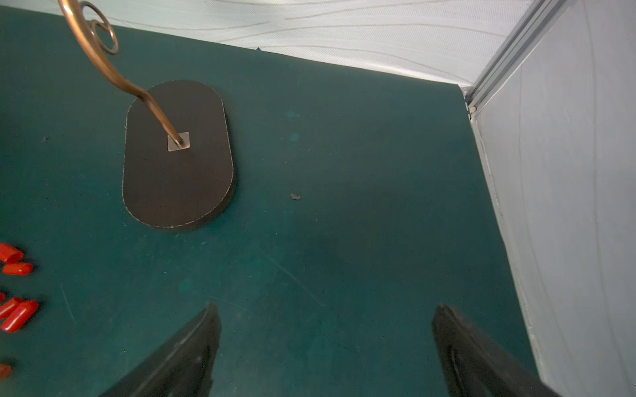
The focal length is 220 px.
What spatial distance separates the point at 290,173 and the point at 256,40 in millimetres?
292

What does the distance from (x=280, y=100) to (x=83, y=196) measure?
289 millimetres

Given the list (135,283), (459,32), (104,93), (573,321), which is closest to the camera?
(135,283)

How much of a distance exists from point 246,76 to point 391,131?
268 mm

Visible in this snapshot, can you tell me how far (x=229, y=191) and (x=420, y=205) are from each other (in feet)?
0.855

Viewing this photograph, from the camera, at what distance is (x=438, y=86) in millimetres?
438

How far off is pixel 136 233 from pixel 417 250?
0.343 m

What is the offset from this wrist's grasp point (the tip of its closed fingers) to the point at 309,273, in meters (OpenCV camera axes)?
(-0.016, 0.037, 0.167)

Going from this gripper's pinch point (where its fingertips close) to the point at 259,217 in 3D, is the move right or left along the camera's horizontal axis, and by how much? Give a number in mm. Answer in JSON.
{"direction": "left", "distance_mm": 82}

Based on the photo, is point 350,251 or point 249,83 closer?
point 350,251

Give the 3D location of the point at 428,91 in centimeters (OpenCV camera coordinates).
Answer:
(20.1, -18.3, 42.7)

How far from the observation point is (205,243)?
26.5cm

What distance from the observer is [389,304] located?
0.843ft

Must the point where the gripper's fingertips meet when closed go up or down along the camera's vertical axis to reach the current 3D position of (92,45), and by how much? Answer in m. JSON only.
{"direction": "up", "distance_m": 0.148}

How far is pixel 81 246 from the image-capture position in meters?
0.248

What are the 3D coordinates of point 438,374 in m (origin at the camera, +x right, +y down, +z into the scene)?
(0.120, 0.175, 0.232)

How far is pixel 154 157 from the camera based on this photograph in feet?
0.934

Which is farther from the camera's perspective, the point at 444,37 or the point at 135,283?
the point at 444,37

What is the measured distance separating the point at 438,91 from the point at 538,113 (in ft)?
0.514

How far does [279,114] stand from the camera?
0.365 meters

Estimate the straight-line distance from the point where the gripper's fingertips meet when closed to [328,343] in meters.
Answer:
0.168

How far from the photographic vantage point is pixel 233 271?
0.254m

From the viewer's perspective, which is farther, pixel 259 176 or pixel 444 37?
pixel 444 37

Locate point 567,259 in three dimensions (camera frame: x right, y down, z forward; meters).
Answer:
(0.308, 0.078, 0.280)

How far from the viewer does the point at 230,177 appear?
0.285 m

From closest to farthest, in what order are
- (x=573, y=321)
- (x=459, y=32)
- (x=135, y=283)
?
(x=135, y=283) → (x=573, y=321) → (x=459, y=32)

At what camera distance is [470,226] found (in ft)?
1.026
